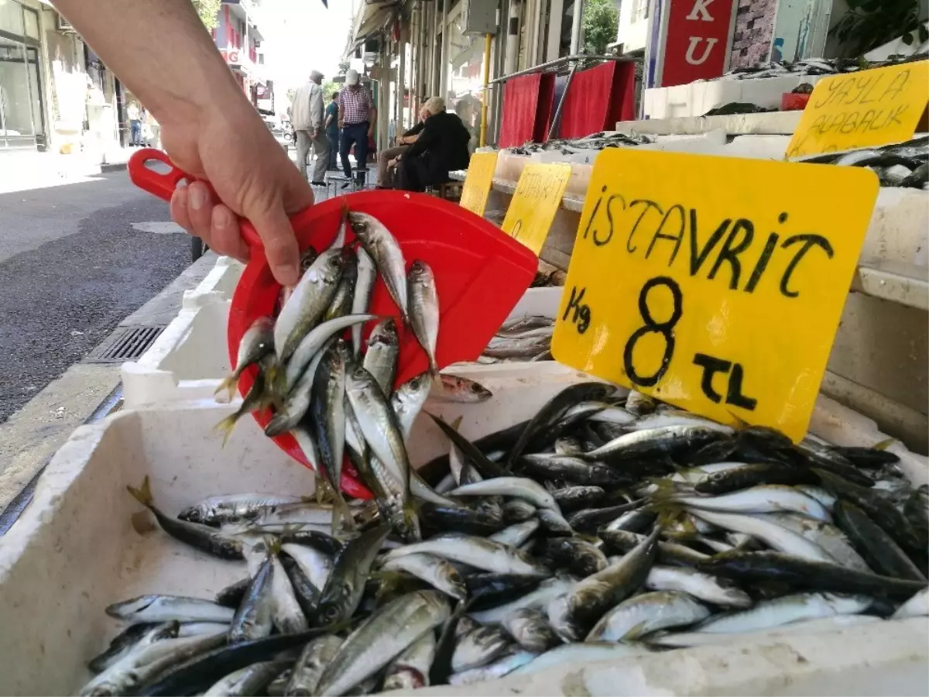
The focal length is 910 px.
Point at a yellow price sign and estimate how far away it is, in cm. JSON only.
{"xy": [714, 280], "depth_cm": 70.8}
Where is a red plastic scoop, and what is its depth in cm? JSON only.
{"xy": [419, 233], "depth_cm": 77.2}
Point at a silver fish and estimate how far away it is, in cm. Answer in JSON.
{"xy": [786, 612], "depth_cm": 54.2}
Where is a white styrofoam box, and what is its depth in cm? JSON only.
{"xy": [719, 96], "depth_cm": 153.8}
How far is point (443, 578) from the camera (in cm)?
59.2
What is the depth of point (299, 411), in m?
0.665
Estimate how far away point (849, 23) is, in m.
2.022
